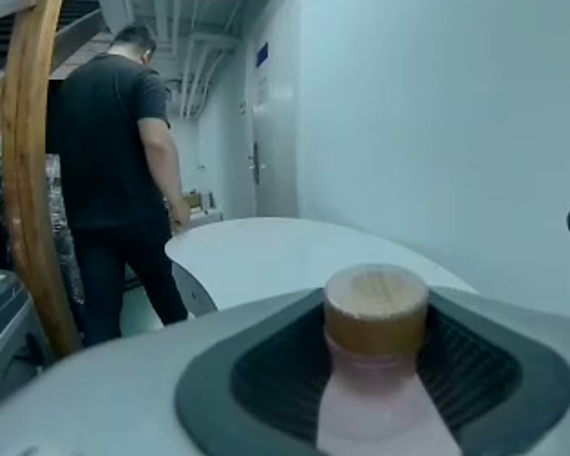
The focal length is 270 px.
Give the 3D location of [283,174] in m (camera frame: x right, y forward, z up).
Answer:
(-0.016, 1.576, 0.303)

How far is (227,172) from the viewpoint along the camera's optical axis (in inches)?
128.57

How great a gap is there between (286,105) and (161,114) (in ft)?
2.270

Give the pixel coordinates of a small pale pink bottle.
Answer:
(382,437)

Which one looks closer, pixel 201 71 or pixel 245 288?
pixel 245 288

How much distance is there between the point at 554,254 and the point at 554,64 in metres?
0.367

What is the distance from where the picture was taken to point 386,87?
68.8cm

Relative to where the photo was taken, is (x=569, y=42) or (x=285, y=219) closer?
(x=569, y=42)

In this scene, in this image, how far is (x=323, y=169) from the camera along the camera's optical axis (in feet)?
3.707

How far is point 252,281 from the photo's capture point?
679mm

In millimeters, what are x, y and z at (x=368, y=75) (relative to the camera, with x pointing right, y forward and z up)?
(251, 750, 488)

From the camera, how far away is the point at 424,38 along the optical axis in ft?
1.694

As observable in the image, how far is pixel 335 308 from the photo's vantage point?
0.279 ft

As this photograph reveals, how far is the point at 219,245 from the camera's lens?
94.1 centimetres

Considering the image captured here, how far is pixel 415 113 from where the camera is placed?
0.612 meters

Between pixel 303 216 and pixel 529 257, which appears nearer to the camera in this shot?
pixel 529 257

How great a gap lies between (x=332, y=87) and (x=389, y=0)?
1.352 feet

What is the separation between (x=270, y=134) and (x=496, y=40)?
147.5 centimetres
